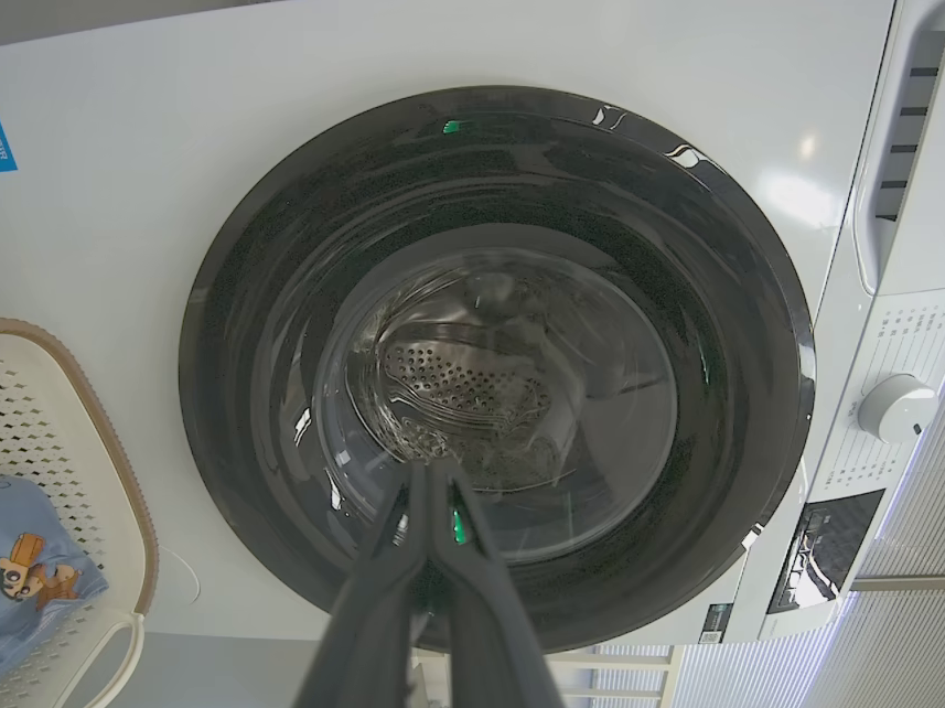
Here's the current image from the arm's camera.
Would tapping the white dial from the left move it closer to the middle of the image?
a: yes b: no
Answer: b
If the hand sits mid-frame, which side of it, right or left, has less room to spare because of the detergent drawer at (909, 139)?
a: right b: left
Answer: a
If a grasp were aimed at the exact centre of this view, on which side of the white dial would the gripper close, left or right?
a: left b: right
Answer: a
